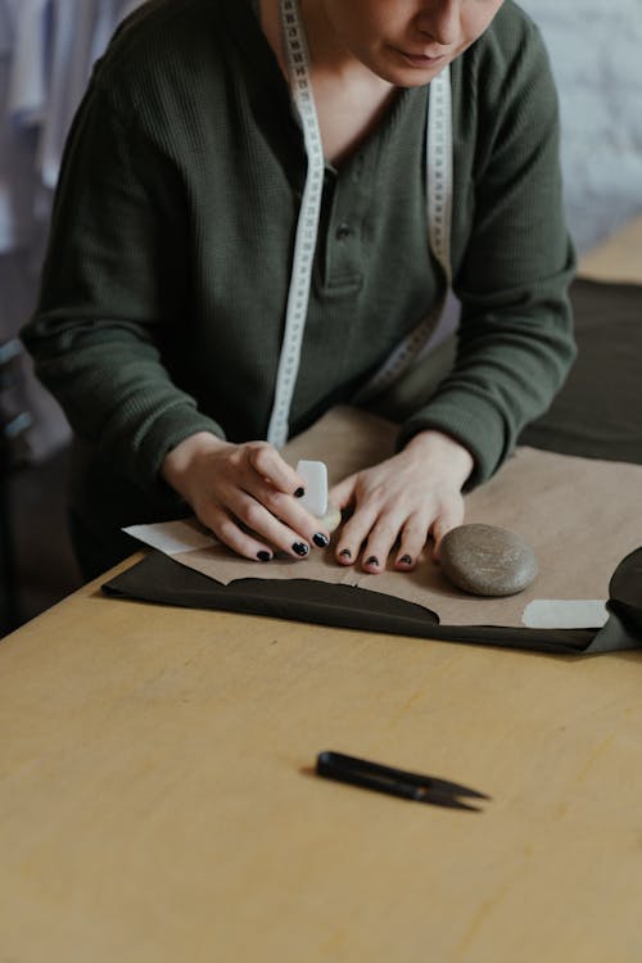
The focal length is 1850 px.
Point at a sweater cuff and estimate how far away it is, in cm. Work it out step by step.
Location: (464, 430)
Edges: (421, 408), (507, 455)
Size in pixels = √((507 - 421)² + (455 - 408)²) = 98 px
Physical size ≈ 8.7 cm
Distance from the camera = focal length · physical size / size in pixels = 1850 · 8.7 / 98 = 164.2 cm
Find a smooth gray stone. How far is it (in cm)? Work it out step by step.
Location: (487, 560)
Edges: (439, 550), (537, 572)
Size in pixels = √((537 - 439)² + (572 - 550)²) = 100 px
Physical size ≈ 7.9 cm
Distance from the camera = focal length · physical size / size in pixels = 1850 · 7.9 / 100 = 146.2 cm
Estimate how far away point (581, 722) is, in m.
1.323
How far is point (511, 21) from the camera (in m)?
1.708
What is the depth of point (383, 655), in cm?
139.2
